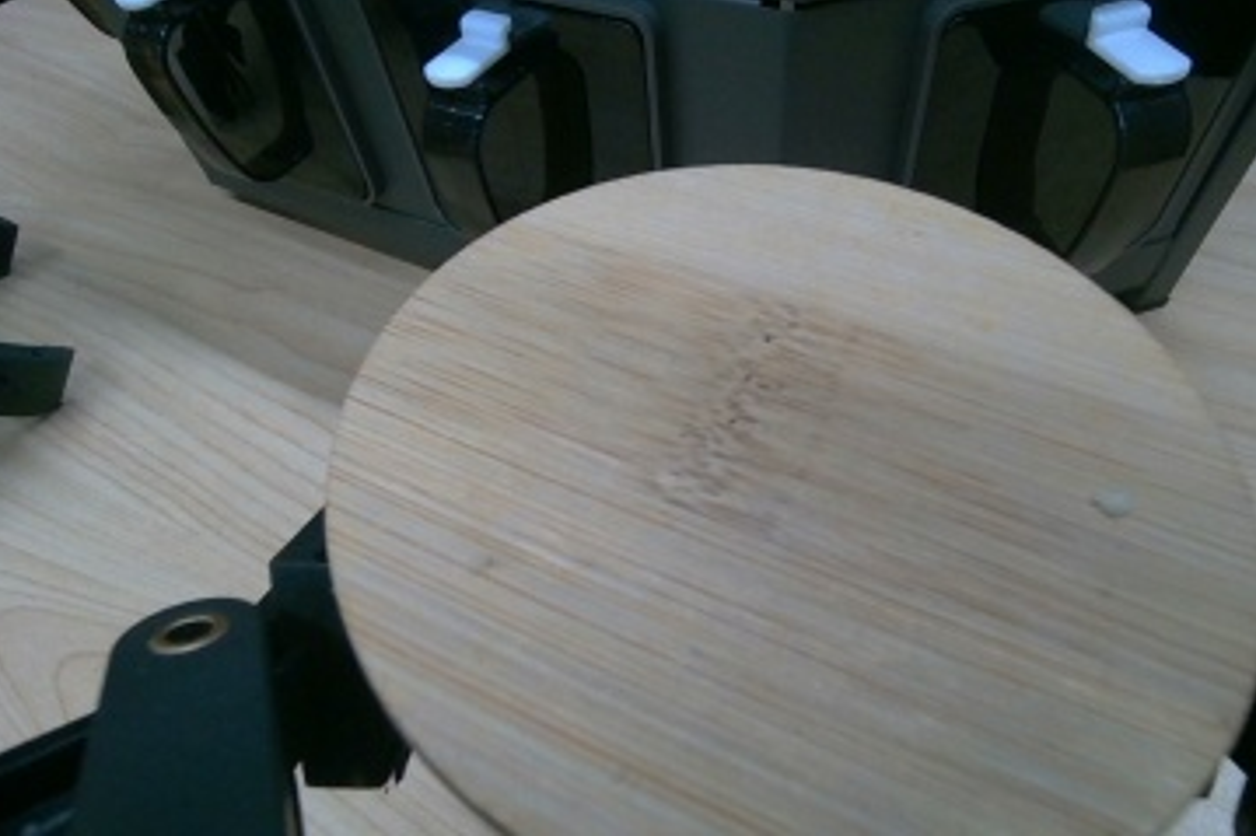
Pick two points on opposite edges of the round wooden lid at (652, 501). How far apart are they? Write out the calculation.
Actual size ≈ 8.6 cm
Endpoints: (330, 501), (1247, 501)
Size in pixels = 1247 - 330 = 917 px
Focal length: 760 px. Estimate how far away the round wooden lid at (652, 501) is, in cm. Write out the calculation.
Depth = focal length * actual size / size in pixels = 760 * 8.6 / 917 = 7.1 cm
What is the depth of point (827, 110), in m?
0.159
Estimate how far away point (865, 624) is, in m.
0.064
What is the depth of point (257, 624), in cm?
7.1
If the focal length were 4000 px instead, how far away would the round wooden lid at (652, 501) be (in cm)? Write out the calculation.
Depth = focal length * actual size / size in pixels = 4000 * 8.6 / 917 = 37.5 cm
